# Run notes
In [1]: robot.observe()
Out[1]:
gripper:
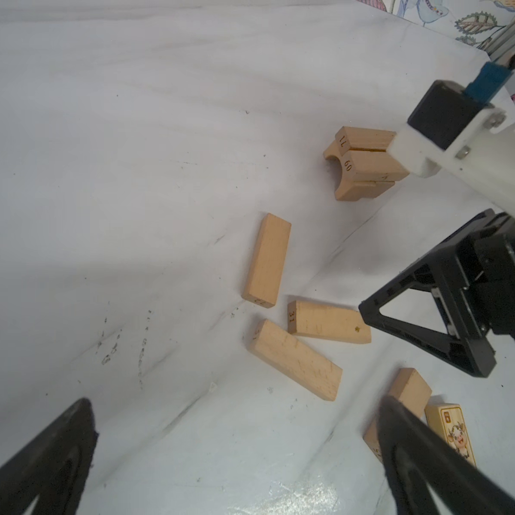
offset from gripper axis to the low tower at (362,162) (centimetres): 12 to the right, then 3 up
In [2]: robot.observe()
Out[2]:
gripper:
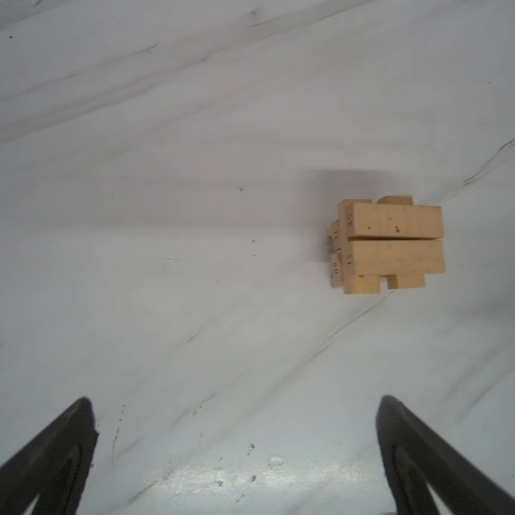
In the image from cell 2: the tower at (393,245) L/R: right
